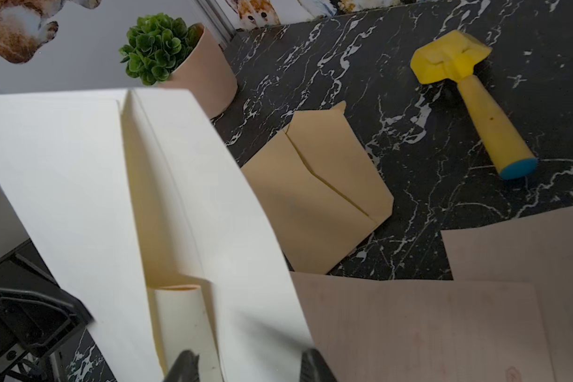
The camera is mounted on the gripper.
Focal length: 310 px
In this picture, the tan envelope at (326, 200) is positioned, with respect to the white envelope at (120, 178), to the right.
the white envelope at (120, 178) is the destination; in depth from the camera, the tan envelope at (326, 200) goes closer
